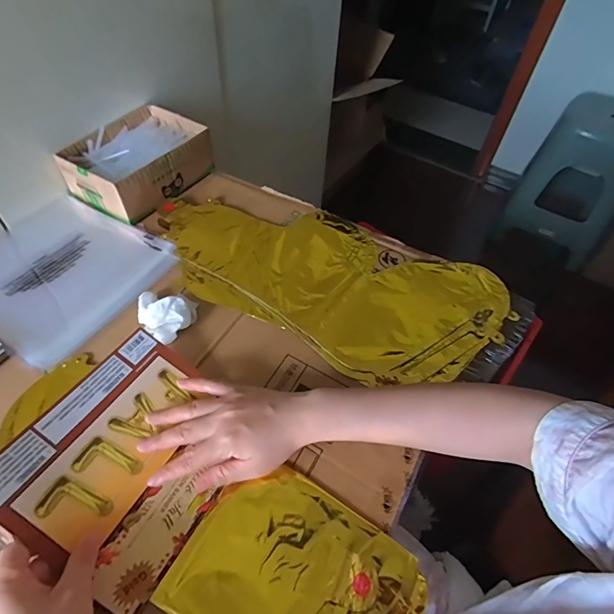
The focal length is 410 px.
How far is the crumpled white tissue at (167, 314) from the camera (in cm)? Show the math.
Opposite edges: (137, 318), (197, 318)
True size: about 6.7 cm
Size in the image = 197 - 137 = 60 px
Distance = focal length * true size / size in the image = 410 * 6.7 / 60 = 45.8 cm
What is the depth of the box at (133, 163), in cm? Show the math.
Opposite edges: (79, 199), (205, 125)
True size: about 22.2 cm
Size in the image = sqrt((205 - 79)^2 + (199 - 125)^2) = 146 px
Distance = focal length * true size / size in the image = 410 * 22.2 / 146 = 62.3 cm
